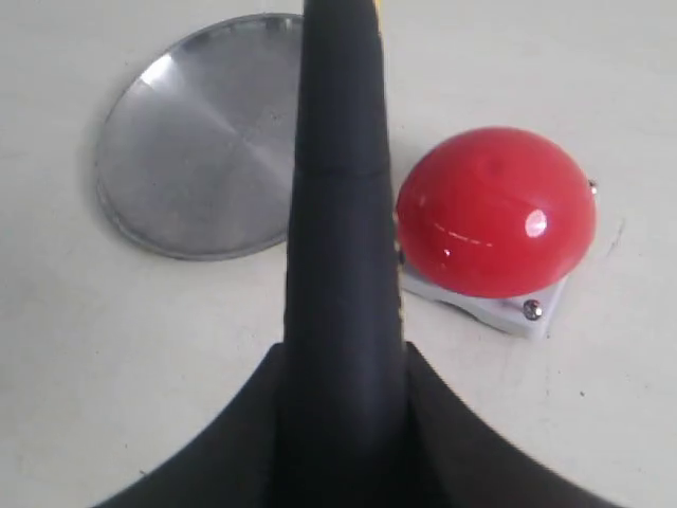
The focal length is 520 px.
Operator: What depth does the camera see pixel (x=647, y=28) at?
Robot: 32.3cm
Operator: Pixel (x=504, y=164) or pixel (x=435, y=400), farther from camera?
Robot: pixel (x=504, y=164)
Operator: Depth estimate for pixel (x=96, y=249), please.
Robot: 34.9cm
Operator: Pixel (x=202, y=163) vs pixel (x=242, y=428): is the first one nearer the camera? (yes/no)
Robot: no
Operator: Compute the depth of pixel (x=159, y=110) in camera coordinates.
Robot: 37.9cm
